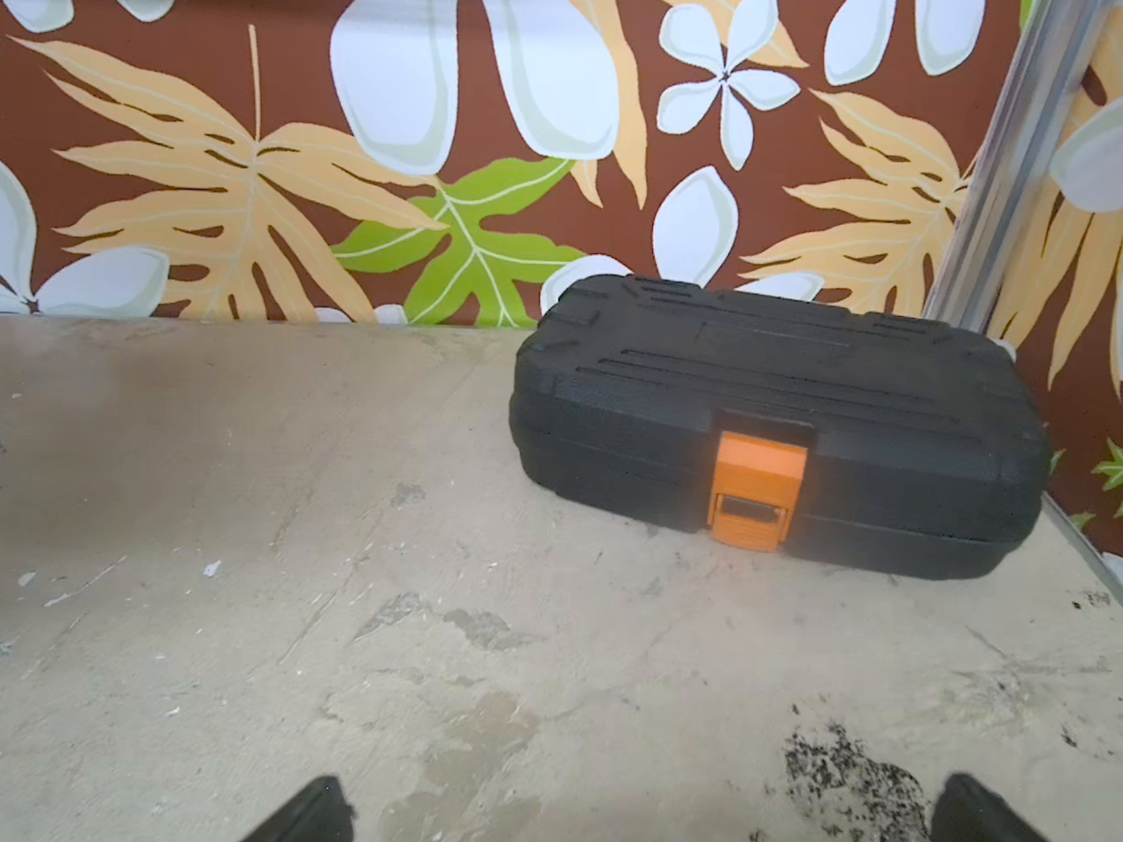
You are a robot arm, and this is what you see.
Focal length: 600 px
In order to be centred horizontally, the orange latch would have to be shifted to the left.
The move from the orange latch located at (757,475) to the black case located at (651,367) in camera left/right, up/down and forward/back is 4.4 centimetres left, 4.6 centimetres up and 2.6 centimetres forward.
